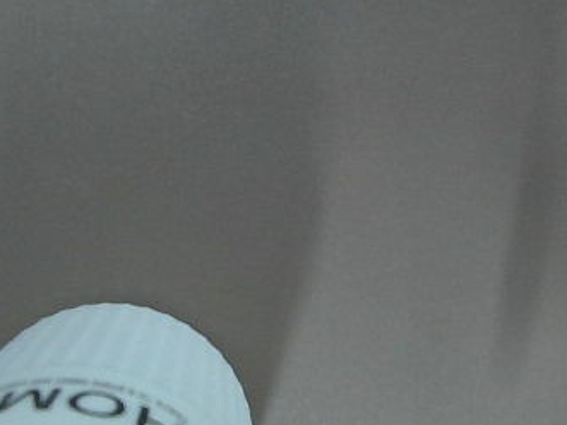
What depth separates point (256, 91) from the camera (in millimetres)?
207

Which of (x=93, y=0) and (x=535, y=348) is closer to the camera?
(x=93, y=0)

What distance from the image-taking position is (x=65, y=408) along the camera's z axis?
136mm

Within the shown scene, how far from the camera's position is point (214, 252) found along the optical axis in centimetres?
21.3

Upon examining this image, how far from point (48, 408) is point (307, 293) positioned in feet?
0.309

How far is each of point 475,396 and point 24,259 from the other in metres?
0.129

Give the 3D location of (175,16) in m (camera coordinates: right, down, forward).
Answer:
(-0.028, -0.050, 0.203)

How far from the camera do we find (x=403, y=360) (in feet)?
0.723

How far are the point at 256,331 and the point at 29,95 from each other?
0.087 metres

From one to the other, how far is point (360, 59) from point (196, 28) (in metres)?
0.043

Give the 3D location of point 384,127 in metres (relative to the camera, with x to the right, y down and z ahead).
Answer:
(0.027, -0.022, 0.210)

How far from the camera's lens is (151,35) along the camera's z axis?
204 millimetres

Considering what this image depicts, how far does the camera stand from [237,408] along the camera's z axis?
0.187 m

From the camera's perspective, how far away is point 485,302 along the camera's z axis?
0.219m

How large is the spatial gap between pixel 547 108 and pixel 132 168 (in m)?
0.111

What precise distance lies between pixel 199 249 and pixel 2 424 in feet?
0.296

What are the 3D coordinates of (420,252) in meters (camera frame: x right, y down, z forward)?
(0.037, 0.011, 0.216)

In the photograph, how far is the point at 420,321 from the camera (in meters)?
0.219

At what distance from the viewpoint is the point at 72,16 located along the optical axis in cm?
20.2
